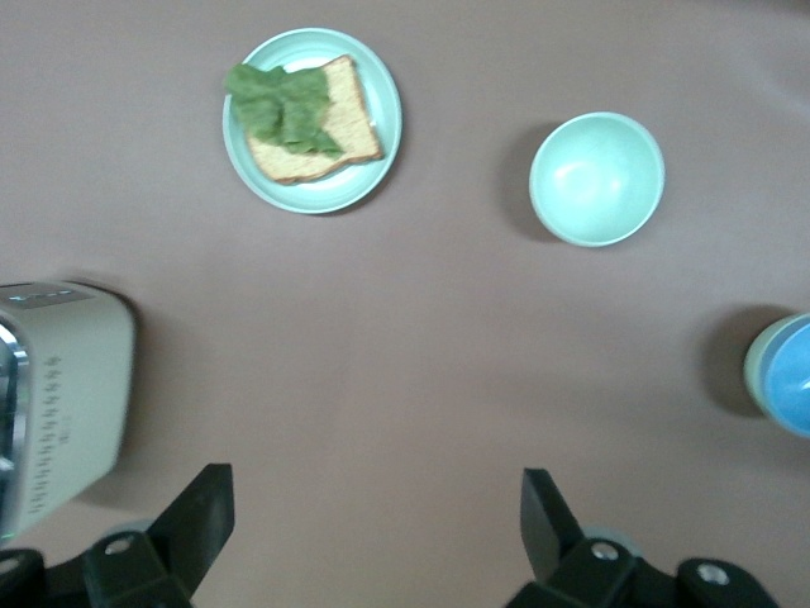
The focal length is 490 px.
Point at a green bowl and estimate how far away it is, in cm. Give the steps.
Pixel: (754, 369)
Edges: (776, 322), (776, 422)
Span in pixels = 422 − 322 = 100 px
True span ≈ 10.6 cm
Distance from the camera = focal length × true span / span in pixels = 490 × 10.6 / 100 = 51.9 cm
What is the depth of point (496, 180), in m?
0.564
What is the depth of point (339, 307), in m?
0.595
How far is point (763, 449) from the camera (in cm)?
58.7
